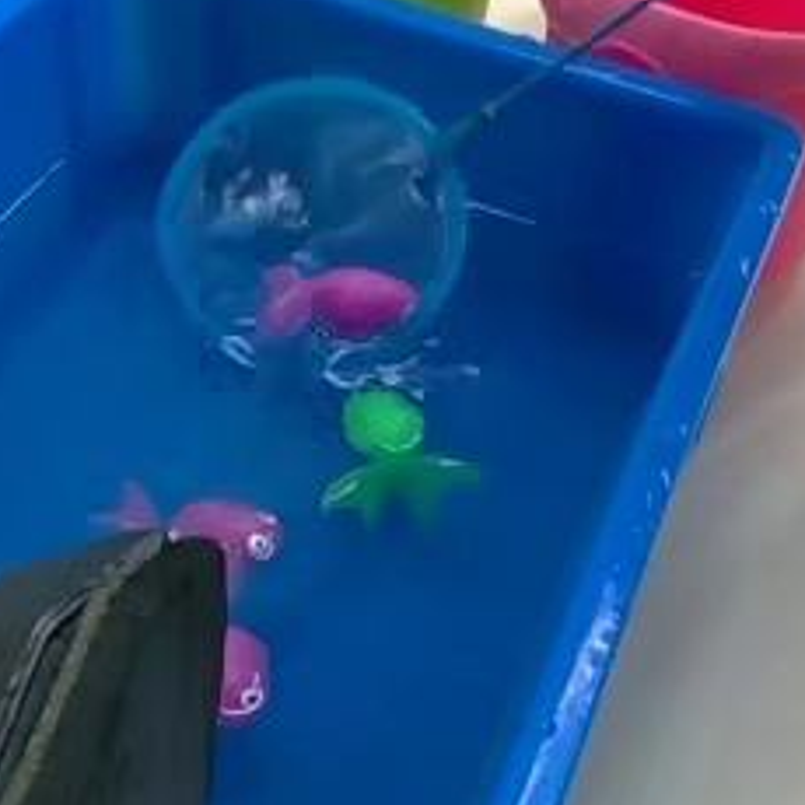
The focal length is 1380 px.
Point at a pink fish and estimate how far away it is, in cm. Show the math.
Position in the image: (351, 302)
Endpoints: (264, 302), (414, 302)
Size in pixels = 414 - 264 = 150 px
Real size ≈ 3.7 cm
Distance = focal length · real size / size in pixels = 1380 · 3.7 / 150 = 34.0 cm
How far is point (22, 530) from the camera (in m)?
0.303
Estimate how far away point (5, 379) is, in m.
0.340
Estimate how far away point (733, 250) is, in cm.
29.5
